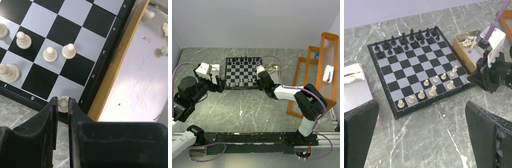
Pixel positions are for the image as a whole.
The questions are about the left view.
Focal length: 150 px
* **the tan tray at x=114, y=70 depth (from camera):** 155 mm
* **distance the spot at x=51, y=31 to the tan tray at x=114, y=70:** 84 mm
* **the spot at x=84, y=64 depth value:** 177 mm
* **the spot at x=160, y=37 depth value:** 214 mm
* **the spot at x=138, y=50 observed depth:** 207 mm
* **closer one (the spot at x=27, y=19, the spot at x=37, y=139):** The spot at x=37, y=139
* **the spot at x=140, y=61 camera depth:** 207 mm
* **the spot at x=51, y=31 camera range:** 171 mm
